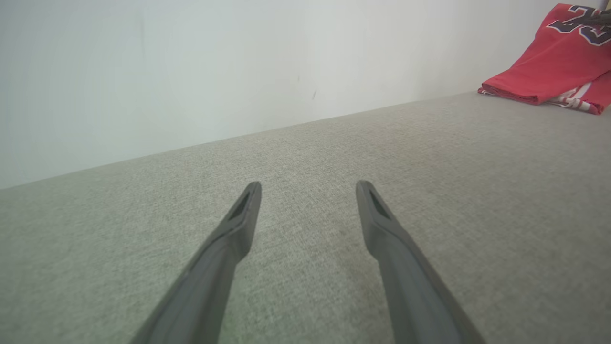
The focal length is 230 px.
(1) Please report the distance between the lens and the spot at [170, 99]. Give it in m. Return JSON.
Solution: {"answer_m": 0.374}
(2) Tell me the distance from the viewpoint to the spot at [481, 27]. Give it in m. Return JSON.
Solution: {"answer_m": 0.610}
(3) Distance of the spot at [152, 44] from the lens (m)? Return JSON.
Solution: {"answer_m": 0.331}
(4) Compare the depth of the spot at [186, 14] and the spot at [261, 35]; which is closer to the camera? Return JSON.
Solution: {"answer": "spot at [186, 14]"}
